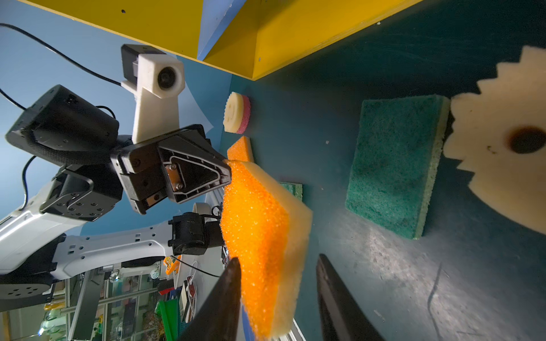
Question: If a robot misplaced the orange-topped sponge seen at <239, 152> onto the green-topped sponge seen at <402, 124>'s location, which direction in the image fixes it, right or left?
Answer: left

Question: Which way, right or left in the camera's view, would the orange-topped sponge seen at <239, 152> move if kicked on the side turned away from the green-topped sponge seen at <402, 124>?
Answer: right

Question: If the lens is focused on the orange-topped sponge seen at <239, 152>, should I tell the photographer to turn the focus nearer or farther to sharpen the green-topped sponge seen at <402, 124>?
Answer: nearer

